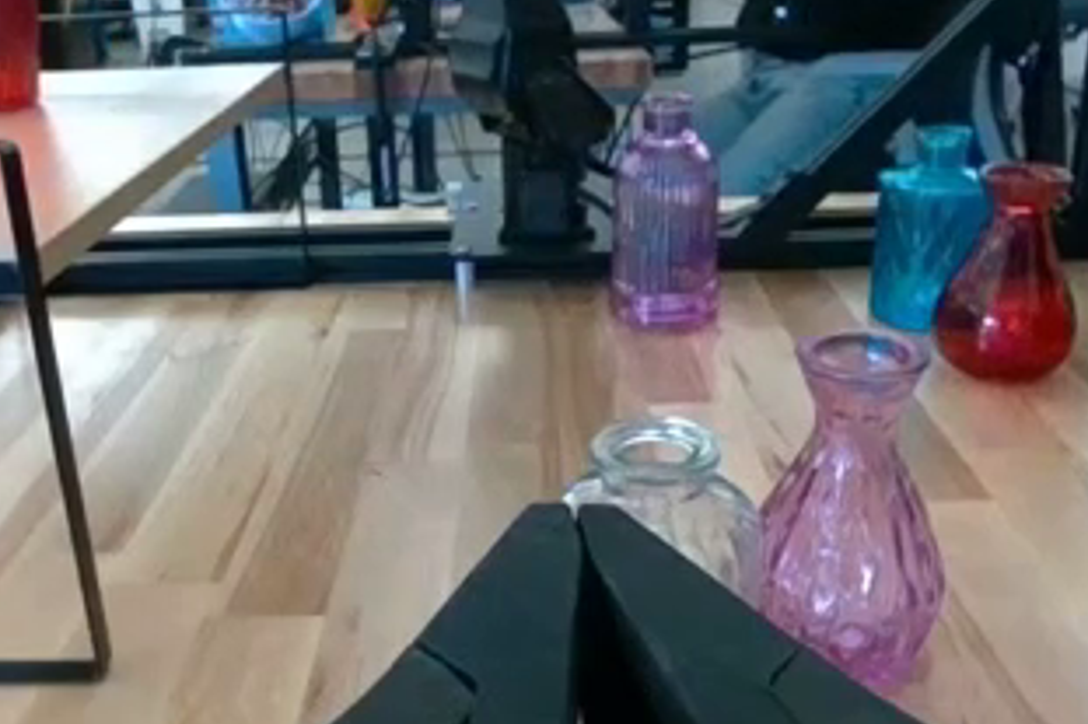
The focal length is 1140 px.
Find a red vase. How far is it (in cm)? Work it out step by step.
Location: (1009, 302)
Edge pixels: (1005, 166), (1005, 379)
Apparent span = 379 - 166 = 213 px
Real span ~ 10.8 cm
Depth = focal length * real span / apparent span = 1140 * 10.8 / 213 = 57.8 cm
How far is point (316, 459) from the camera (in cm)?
53.0
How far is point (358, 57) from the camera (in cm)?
183.8
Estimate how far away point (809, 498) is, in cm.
34.8
